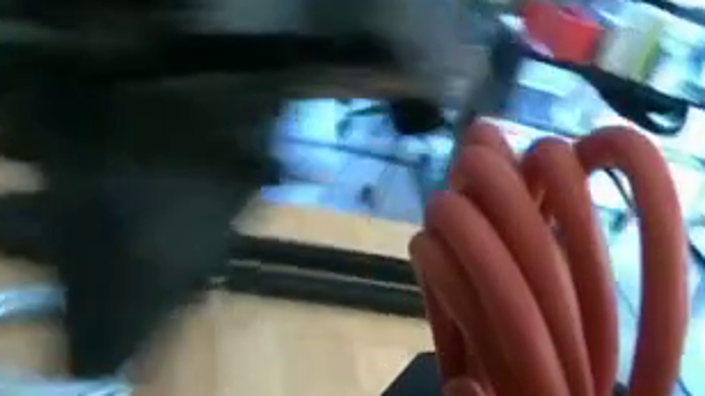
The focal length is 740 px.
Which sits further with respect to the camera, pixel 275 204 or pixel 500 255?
pixel 275 204

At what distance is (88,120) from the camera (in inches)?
7.84

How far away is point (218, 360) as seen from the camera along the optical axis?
58.5 cm

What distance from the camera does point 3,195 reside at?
0.651 metres

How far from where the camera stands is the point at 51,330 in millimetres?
561

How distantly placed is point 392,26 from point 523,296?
123 millimetres

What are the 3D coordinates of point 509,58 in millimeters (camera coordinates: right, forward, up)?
(522, 2453, 457)

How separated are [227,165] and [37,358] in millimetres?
394

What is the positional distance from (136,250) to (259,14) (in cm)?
6.6

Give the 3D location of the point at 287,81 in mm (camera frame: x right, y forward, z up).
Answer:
(-16, 194, 29)

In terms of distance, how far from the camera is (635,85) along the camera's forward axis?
93.79 inches

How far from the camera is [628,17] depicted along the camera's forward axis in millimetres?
2323

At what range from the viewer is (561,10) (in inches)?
90.30

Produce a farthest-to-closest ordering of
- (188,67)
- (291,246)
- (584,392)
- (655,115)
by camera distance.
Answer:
(655,115) > (291,246) > (188,67) > (584,392)

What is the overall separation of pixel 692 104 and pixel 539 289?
2.716m

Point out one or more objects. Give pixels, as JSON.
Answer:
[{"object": "red USB cable", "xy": [557, 301]}]

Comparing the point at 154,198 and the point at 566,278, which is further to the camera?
the point at 154,198

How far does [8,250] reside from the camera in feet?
2.036
